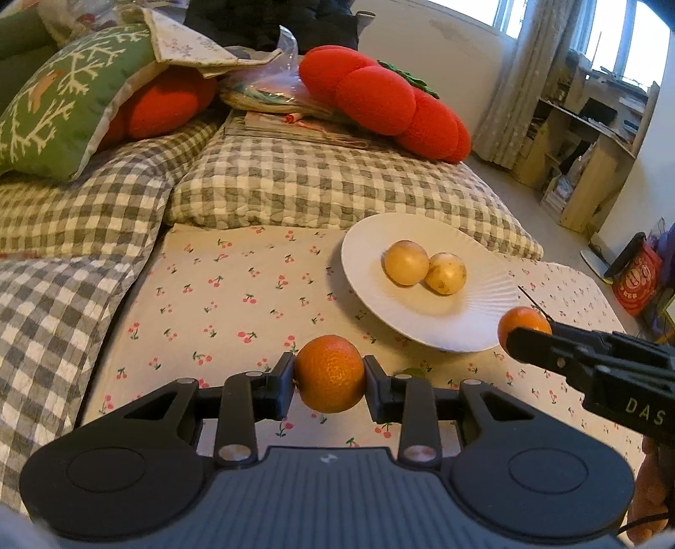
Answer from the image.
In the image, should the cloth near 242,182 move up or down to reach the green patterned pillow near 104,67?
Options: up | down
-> up
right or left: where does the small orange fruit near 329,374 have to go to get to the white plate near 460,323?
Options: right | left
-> right
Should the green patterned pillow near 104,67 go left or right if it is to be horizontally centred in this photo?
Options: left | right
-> right
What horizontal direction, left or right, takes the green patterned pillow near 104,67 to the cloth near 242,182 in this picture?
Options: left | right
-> right
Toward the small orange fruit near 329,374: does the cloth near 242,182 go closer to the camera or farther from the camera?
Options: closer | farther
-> closer
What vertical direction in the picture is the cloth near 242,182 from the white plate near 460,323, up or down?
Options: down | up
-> up
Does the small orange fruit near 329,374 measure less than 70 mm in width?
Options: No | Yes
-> Yes
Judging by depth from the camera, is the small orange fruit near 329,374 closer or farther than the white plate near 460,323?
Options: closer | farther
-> closer
